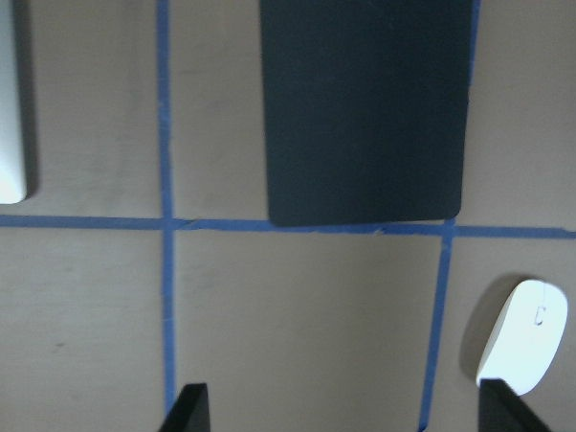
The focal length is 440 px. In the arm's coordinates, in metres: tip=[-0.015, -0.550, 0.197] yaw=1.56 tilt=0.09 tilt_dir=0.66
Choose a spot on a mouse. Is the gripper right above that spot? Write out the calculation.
Mouse: at (523, 340)
Going straight down, the gripper lands at: (310, 262)
Gap right in the image ≈ 0.177 m
Gap up in the image ≈ -0.070 m
Image right, in the arm's axes = (cos(yaw), sin(yaw)) = (cos(1.56), sin(1.56)) = (0.011, 1.000)
Image up, in the arm's axes = (-sin(yaw), cos(yaw)) = (-1.000, 0.011)
Move = gap right × image right + gap up × image up = 0.177 × (0.011, 1.000) + (-0.070) × (-1.000, 0.011) = (0.072, 0.176) m
New position = tip + move = (-0.015, -0.550) + (0.072, 0.176) = (0.057, -0.374) m
Distance to move = √(0.072² + 0.176²) = 0.190 m
Lined up (within 0.02 m)? 0.190 ≥ 0.02, so no
